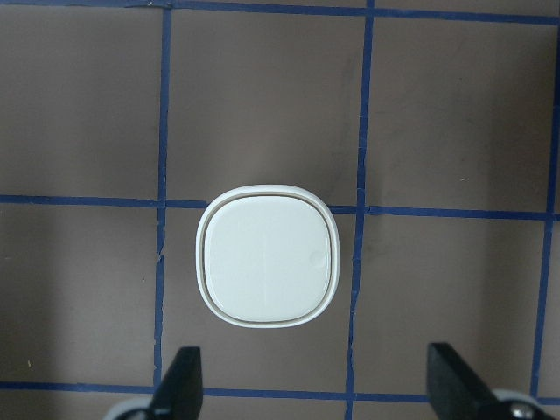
1. How far off is pixel [247, 99] from pixel [258, 183]?
[A] 4 inches
[B] 2 inches
[C] 1 inch
A
2. depth of pixel [299, 101]
[A] 11 inches
[B] 19 inches
[C] 33 inches
B
3. depth from camera for pixel [375, 154]
[A] 83 inches
[B] 169 inches
[C] 20 inches
[D] 40 inches
C
4. Find the real distance, not the image one, between pixel [375, 154] and pixel [299, 101].
[A] 4 inches
[B] 2 inches
[C] 3 inches
A
5. how far is it pixel [133, 63] to pixel [249, 377]
[A] 16 inches
[B] 30 inches
A
6. How far does pixel [249, 377] lie from the point of view of this shot?
[A] 43 inches
[B] 20 inches
B
7. Tell me the distance from the camera to pixel [258, 183].
[A] 42 inches
[B] 20 inches
B
8. Distance from camera to pixel [133, 63]: does it exceed 40 inches?
[A] Yes
[B] No
B
